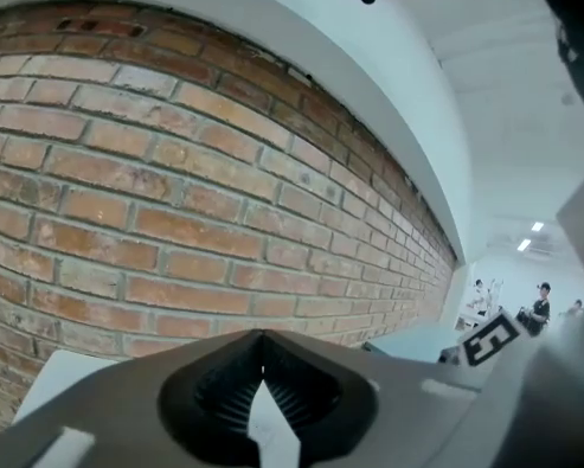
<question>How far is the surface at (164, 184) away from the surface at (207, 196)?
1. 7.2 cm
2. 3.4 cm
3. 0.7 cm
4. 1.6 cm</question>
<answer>1</answer>
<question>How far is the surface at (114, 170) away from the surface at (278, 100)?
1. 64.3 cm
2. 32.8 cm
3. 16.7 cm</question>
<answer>2</answer>
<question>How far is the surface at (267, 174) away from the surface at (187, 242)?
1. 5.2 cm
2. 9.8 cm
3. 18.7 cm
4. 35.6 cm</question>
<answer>3</answer>
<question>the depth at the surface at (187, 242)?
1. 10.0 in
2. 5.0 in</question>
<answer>1</answer>
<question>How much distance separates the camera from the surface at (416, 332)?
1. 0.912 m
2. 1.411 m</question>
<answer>1</answer>
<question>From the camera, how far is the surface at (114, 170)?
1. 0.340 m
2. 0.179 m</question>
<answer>2</answer>
